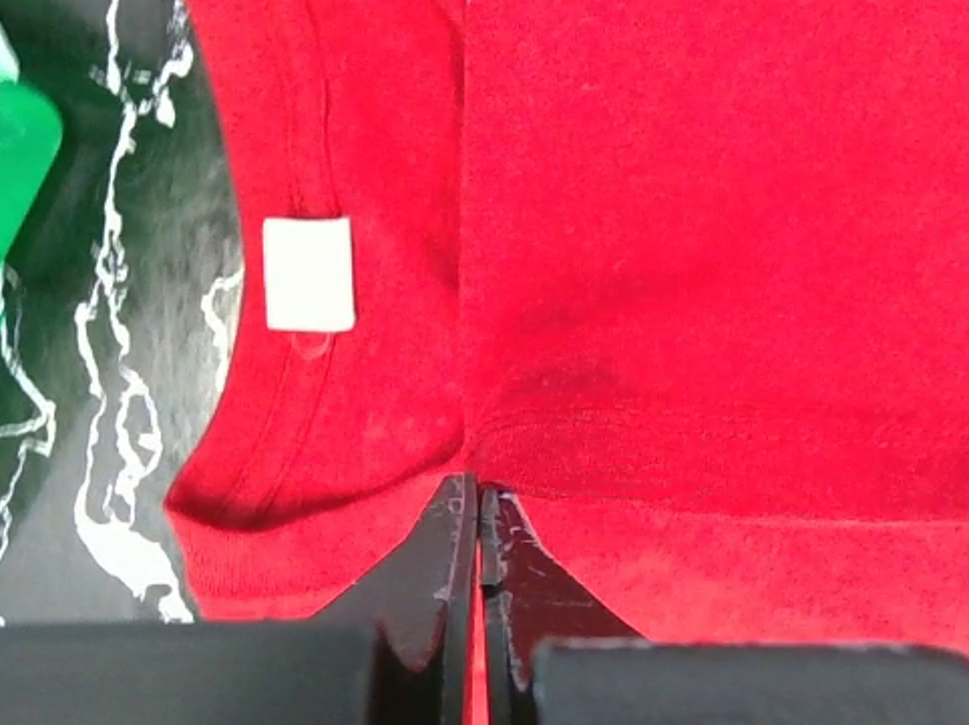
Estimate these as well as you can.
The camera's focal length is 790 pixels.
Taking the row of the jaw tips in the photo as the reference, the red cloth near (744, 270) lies above it.
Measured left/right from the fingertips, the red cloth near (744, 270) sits 2.3 inches right.
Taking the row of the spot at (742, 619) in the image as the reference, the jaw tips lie above it.
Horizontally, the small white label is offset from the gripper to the left.
